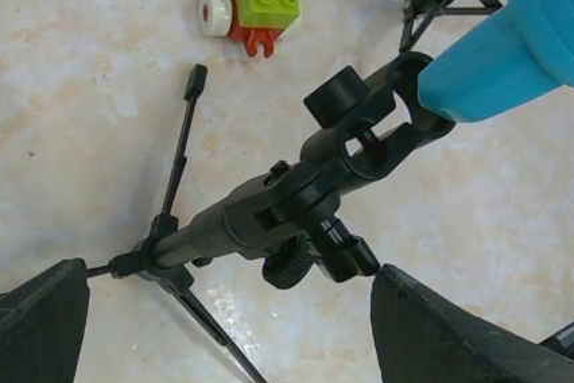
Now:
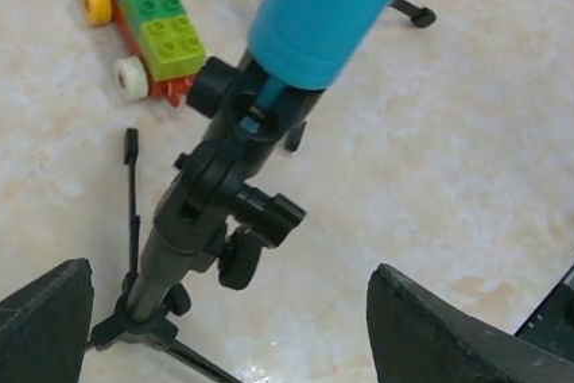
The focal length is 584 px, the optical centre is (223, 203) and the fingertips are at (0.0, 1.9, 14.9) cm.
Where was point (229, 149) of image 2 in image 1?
[330, 175]
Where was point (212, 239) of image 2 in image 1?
[275, 244]
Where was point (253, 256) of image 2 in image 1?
[304, 268]
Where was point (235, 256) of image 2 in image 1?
[287, 260]
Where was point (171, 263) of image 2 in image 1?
[222, 243]
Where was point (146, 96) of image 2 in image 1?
[225, 35]
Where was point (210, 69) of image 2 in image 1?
[344, 80]
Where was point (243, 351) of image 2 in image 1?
[243, 313]
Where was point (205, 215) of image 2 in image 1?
[282, 227]
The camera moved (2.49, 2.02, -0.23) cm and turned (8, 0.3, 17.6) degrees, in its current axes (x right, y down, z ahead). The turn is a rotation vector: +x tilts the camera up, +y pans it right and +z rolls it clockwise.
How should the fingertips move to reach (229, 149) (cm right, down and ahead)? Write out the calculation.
Same point in image 1: (330, 175)
Lens distortion: small
With the camera's turn undone = (330, 175) rotated by (-8, -0.3, -17.6) degrees = (326, 225)
Parallax in x = 326 - 229 = 97 px
Pixels from centre = 326 - 223 = 103 px
Depth = (focal length × move right - pixels from centre × move ahead) / parallax = (584 × 2.49 - 103 × (-0.23)) / 97 = (1454.16 - (-23.69)) / 97 = 1477.85 / 97 = 15.2 cm
Right of the camera = (x - centre x) × depth / focal length = (229 - 223) × 15.2 / 584 = 0.2 cm
Down from the camera = (y - centre y) × depth / focal length = (149 - 203) × 15.2 / 584 = -1.4 cm
Offset = (right, down, depth) - fingertips = (0.2, -1.4, 15.2) - (0.0, 1.9, 14.9) = (0.2, -3.3, 0.3) cm
Would closing now pinch that exact spot? no
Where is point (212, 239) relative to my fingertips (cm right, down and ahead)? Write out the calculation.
Same point in image 1: (275, 244)
Lens distortion: small
With the camera's turn undone = (275, 244) rotated by (-8, -0.3, -17.6) degrees = (296, 308)
Parallax in x = 296 - 212 = 84 px
Pixels from centre = 296 - 223 = 73 px
Depth = (focal length × move right - pixels from centre × move ahead) / parallax = (584 × 2.49 - 73 × (-0.23)) / 84 = (1454.16 - (-16.79)) / 84 = 1470.95 / 84 = 17.5 cm
Right of the camera = (x - centre x) × depth / focal length = (212 - 223) × 17.5 / 584 = -0.3 cm
Down from the camera = (y - centre y) × depth / focal length = (239 - 203) × 17.5 / 584 = 1.1 cm
Offset = (right, down, depth) - fingertips = (-0.3, 1.1, 17.5) - (0.0, 1.9, 14.9) = (-0.3, -0.8, 2.6) cm
Would closing now pinch that exact spot? no
